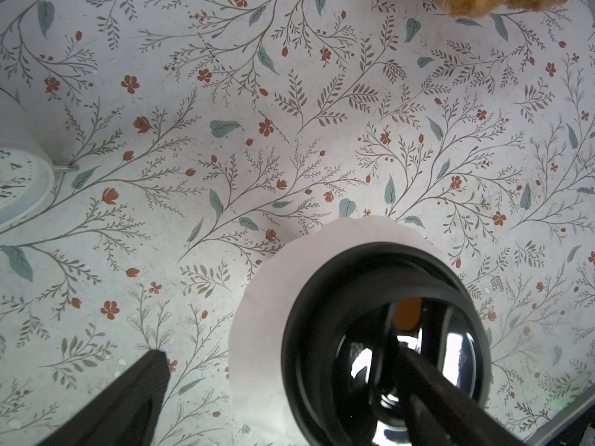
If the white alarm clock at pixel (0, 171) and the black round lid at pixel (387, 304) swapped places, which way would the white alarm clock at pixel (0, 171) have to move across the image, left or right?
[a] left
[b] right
b
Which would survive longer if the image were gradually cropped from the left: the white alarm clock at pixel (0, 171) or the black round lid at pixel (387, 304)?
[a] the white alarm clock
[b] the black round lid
b
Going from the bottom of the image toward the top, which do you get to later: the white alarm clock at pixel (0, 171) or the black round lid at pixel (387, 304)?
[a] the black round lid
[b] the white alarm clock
b
